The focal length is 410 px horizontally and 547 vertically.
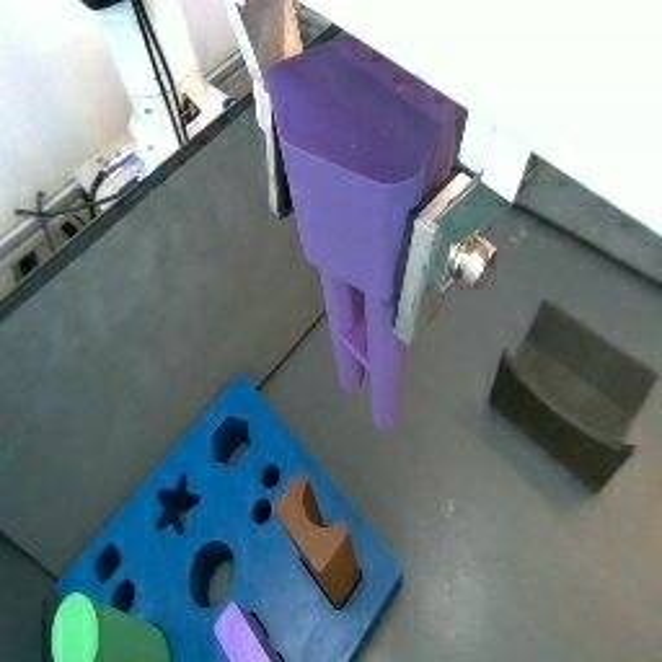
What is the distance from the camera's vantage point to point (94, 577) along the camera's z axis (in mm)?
374

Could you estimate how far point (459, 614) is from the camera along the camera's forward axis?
36.3 cm

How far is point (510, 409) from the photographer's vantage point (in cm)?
42.6

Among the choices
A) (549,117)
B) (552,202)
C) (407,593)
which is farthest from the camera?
(552,202)

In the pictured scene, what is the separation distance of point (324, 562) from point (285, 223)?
331 millimetres

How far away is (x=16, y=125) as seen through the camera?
2.368 feet

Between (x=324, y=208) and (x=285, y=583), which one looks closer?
(x=324, y=208)

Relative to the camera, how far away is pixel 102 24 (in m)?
0.502

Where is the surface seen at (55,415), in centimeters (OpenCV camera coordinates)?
(-26.9, 6.1, 40.4)

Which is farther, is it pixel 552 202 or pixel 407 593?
pixel 552 202

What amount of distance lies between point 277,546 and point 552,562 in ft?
0.830

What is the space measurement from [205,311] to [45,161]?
1.821 ft

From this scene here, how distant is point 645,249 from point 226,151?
0.508 metres

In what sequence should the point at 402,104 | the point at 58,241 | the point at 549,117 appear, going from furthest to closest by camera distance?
1. the point at 58,241
2. the point at 402,104
3. the point at 549,117

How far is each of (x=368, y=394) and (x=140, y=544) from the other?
10.37 inches

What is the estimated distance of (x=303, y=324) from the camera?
0.518m

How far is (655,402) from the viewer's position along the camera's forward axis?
16.62 inches

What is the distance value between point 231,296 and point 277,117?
36.9cm

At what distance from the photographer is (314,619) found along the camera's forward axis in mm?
333

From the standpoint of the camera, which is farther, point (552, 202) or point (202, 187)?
point (552, 202)

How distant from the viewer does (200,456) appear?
41.5 cm

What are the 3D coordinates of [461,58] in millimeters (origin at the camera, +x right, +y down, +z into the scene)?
(27, -40, 77)

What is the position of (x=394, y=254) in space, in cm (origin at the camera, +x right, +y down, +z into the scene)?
(2.2, -1.9, 12.7)
